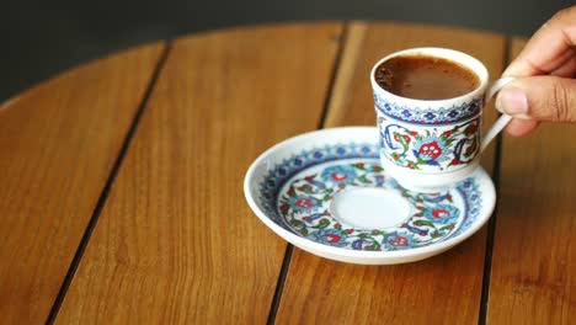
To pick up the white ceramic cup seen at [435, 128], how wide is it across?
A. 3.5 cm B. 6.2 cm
B
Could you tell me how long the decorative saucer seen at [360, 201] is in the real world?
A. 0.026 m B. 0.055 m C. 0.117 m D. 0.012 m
C
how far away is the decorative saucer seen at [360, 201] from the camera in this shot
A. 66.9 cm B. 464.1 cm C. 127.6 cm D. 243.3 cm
A
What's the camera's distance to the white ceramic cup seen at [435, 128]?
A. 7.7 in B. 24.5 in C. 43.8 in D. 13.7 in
B
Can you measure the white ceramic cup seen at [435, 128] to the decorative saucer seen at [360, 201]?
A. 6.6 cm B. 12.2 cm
A
